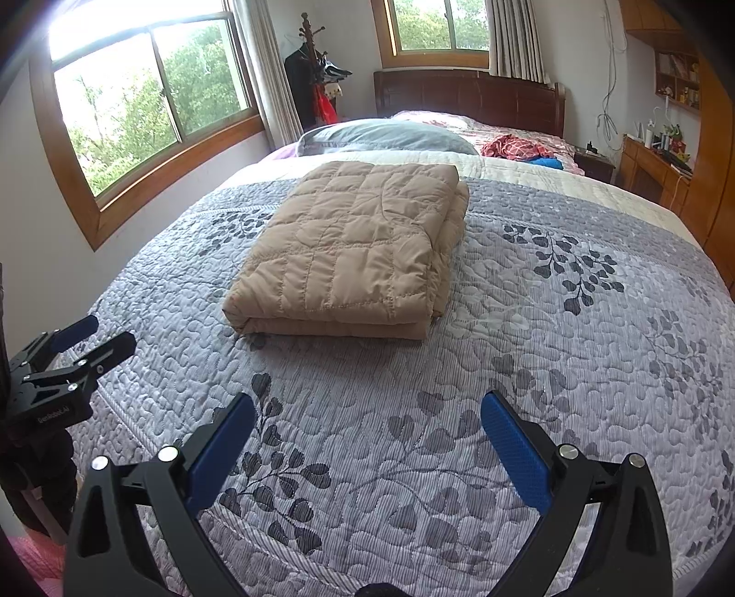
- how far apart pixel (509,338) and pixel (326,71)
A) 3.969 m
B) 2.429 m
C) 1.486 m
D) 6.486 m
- B
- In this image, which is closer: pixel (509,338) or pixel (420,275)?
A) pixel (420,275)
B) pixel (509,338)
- A
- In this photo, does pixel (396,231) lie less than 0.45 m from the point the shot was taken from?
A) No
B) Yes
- B
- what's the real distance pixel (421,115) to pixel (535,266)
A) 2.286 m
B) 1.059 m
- A
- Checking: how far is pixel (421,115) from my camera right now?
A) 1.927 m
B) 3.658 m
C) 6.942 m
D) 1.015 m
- A
